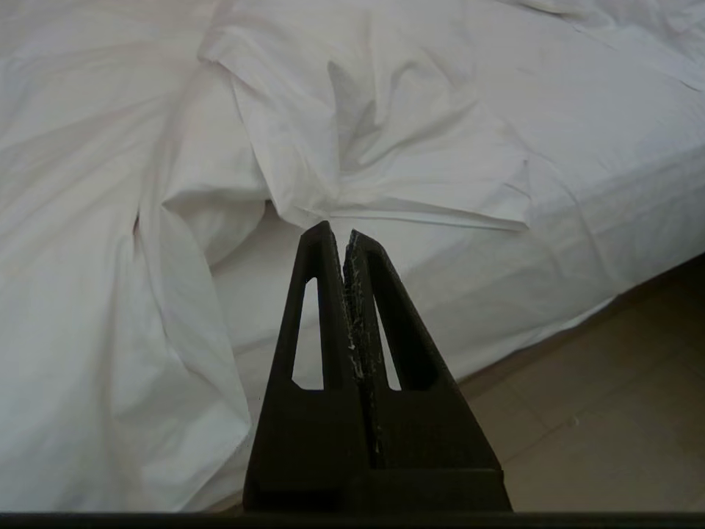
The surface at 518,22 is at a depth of 28 in.
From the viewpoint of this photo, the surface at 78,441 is 10 in away.
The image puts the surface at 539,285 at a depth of 21 in.
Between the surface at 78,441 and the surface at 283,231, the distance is 9 in.
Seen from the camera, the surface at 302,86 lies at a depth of 15 in.
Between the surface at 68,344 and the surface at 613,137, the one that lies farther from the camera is the surface at 613,137.
